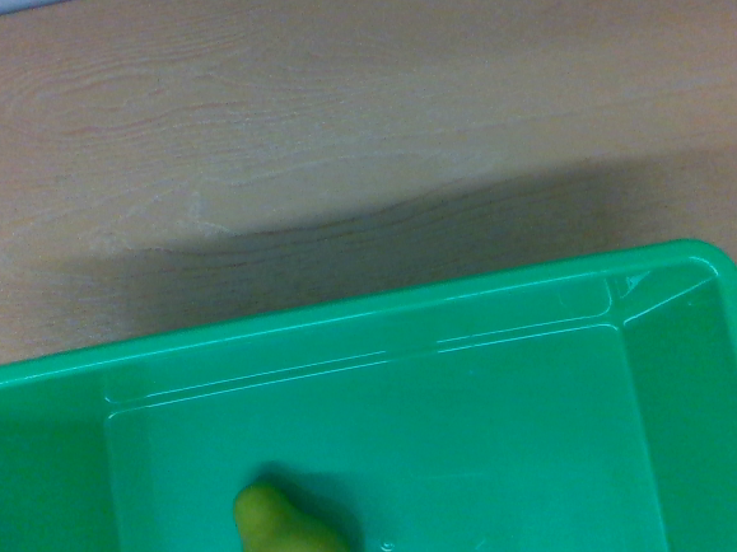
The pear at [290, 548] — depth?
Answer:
Maybe 0.438 m.
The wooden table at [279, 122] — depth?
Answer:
Maybe 0.536 m.
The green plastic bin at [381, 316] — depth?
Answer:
Maybe 0.384 m.
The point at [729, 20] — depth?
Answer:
Maybe 0.517 m.
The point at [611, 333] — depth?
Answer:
Maybe 0.495 m.
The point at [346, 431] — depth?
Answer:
Maybe 0.504 m.
